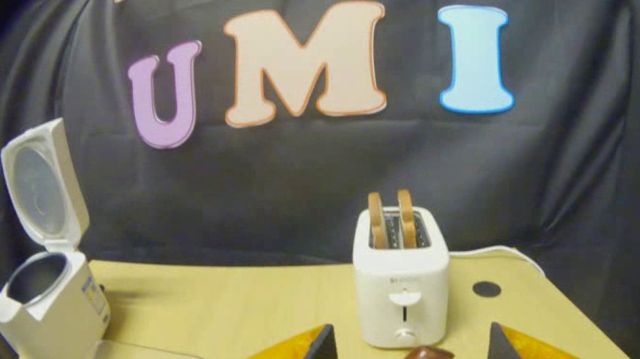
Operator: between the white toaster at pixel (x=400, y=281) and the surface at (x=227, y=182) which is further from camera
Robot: the surface at (x=227, y=182)
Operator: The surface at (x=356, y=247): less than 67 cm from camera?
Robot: yep
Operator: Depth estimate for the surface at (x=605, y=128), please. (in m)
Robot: around 0.49 m
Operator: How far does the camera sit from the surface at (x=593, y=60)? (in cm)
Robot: around 48 cm
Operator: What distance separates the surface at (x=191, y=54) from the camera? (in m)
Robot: around 0.69 m
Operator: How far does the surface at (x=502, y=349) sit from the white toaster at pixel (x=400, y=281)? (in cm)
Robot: around 24 cm
